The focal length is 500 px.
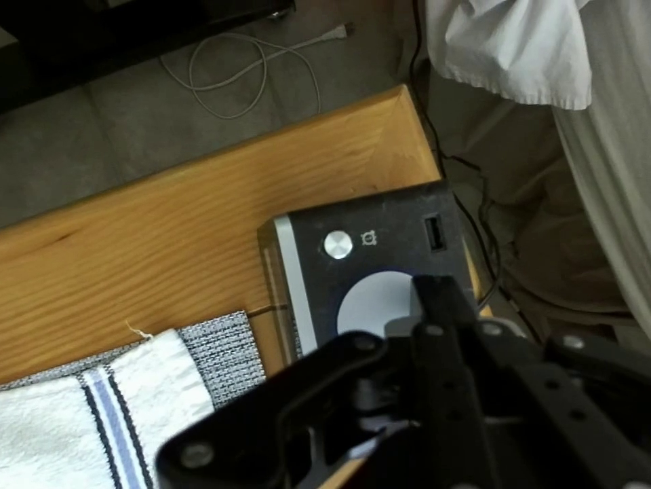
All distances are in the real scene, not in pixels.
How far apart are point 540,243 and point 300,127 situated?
0.587 meters

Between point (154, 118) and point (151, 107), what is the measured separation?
20 mm

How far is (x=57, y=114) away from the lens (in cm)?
89.9

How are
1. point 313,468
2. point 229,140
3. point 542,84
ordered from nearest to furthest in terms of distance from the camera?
point 313,468
point 542,84
point 229,140

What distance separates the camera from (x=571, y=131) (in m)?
0.538

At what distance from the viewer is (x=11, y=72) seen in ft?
2.484

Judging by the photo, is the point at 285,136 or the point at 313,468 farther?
the point at 285,136

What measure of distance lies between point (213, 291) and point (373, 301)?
0.329 feet

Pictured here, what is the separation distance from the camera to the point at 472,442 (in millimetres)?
79

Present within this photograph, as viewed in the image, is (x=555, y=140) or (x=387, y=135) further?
(x=555, y=140)

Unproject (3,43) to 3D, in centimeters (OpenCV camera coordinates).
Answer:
(-55.9, -34.8, 89.4)

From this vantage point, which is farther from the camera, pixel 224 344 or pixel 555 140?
pixel 555 140

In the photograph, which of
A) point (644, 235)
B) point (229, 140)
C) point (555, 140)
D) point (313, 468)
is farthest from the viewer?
point (229, 140)

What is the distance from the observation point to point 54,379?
9.74 inches

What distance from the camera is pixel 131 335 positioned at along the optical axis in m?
0.251

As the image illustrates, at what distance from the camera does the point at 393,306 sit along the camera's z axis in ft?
0.605

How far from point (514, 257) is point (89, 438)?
2.369 feet

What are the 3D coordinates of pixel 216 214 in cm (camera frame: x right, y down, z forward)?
(-5.4, -1.5, 25.3)

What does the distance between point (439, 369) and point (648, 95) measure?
427mm

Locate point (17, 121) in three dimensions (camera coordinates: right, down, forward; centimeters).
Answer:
(-53.7, -21.5, 89.8)

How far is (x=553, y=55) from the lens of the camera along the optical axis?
1.390ft

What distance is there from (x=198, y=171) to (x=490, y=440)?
0.203 metres

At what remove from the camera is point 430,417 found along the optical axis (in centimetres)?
8.7
